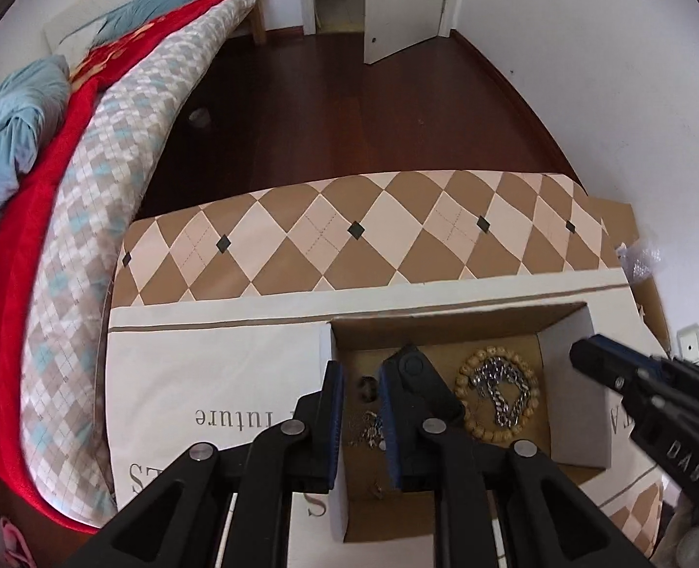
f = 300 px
Tell me the distance from the viewpoint to the spot at <420, 188>. (Unit: mm) Answer in JSON.
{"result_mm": 279}
Which has more distance from the camera: the spot at <281, 116> or the spot at <436, 287>? Answer in JSON.
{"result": "spot at <281, 116>"}
Tell me which of the spot at <316, 334> and the spot at <467, 157> is more distant from the lens. Answer in JSON.
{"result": "spot at <467, 157>"}
Along the viewing direction, how far away is the spot at <255, 371>? (Unit: mm) Answer in JSON.
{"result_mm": 214}
